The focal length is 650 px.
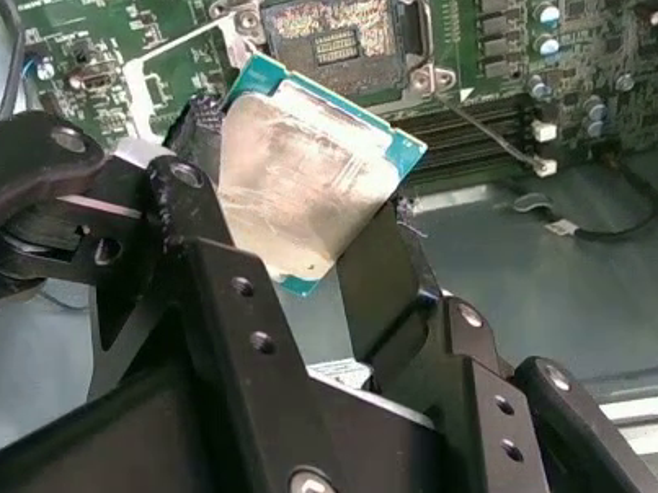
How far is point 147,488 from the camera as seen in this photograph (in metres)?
0.06

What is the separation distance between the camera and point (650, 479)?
4.05 inches

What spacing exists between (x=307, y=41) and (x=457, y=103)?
7.9 centimetres

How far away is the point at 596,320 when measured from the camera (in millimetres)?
272

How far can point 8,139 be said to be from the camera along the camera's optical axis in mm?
90

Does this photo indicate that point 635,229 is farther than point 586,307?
Yes

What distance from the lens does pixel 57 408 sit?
27.3 centimetres

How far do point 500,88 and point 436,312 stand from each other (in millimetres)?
217

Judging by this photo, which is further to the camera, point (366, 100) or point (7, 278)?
point (366, 100)

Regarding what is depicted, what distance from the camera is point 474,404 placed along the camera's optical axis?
0.310 feet

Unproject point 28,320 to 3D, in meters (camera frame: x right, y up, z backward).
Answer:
(-0.159, -0.040, -0.329)

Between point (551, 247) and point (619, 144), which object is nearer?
point (551, 247)

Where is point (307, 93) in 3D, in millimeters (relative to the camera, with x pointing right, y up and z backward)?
(-5, 32, -136)

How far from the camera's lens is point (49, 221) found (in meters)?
0.10

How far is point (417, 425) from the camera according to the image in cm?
9.3

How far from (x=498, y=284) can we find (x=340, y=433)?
22.5 centimetres

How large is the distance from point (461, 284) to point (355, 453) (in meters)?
0.23
